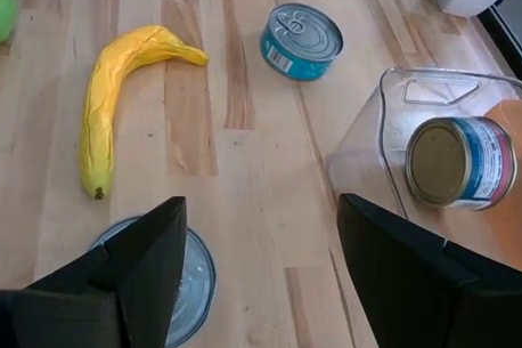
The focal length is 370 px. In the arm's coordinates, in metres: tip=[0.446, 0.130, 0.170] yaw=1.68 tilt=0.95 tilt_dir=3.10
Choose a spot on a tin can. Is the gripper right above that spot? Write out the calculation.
Tin can: pixel (196, 290)
Going straight down, the gripper lands at: (205, 308)
Gap right in the picture ≈ -0.007 m
Gap up in the picture ≈ 0.011 m
Picture right, in the arm's axes = (cos(yaw), sin(yaw)) = (cos(1.68), sin(1.68)) = (-0.109, 0.994)
Picture up, in the arm's axes = (-sin(yaw), cos(yaw)) = (-0.994, -0.109)
Move = gap right * picture right + gap up * picture up = -0.007 * (-0.109, 0.994) + 0.011 * (-0.994, -0.109) = (-0.010, -0.008) m
New position = tip + move = (0.446, 0.130) + (-0.010, -0.008) = (0.436, 0.122) m
Distance to move = sqrt((-0.010)^2 + (-0.008)^2) = 0.013 m
Lined up (within 0.02 m)? 0.013 < 0.02, so yes
